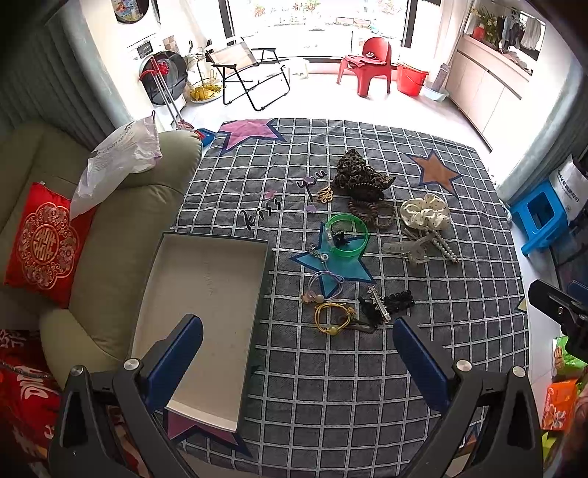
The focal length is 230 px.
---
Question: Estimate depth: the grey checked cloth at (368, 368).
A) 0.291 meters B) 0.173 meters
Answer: A

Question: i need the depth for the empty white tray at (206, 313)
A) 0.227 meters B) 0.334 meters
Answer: B

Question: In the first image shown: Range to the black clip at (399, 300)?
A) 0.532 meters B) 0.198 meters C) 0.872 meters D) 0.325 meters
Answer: D

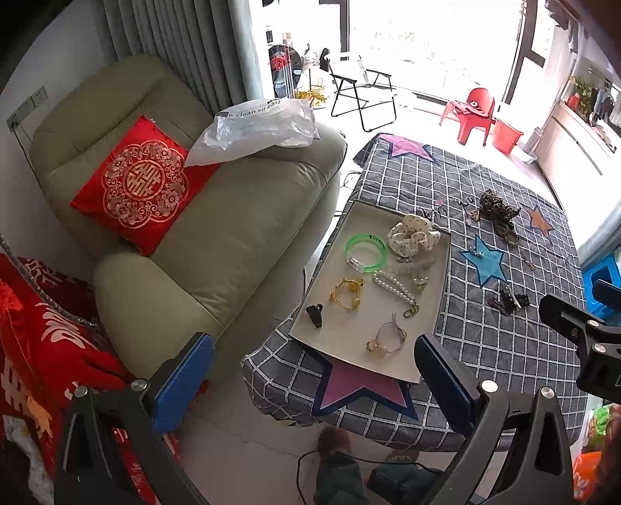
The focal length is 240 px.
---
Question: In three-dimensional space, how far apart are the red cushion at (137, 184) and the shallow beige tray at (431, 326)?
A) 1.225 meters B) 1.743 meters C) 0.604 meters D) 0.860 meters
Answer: D

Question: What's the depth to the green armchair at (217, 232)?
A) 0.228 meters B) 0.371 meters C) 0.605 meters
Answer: C

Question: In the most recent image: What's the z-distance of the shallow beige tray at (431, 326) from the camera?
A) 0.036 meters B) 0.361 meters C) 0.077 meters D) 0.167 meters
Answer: B

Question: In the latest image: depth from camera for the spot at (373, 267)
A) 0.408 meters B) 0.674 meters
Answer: A

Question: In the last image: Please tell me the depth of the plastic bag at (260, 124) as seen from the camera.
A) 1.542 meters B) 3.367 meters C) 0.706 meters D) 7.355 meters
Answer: C

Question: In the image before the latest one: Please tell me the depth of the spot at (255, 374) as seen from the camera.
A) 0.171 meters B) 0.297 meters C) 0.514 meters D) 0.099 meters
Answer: B

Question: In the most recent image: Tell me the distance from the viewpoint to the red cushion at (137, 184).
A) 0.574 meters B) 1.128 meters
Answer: A

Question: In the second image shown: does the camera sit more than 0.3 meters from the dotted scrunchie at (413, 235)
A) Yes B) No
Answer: A

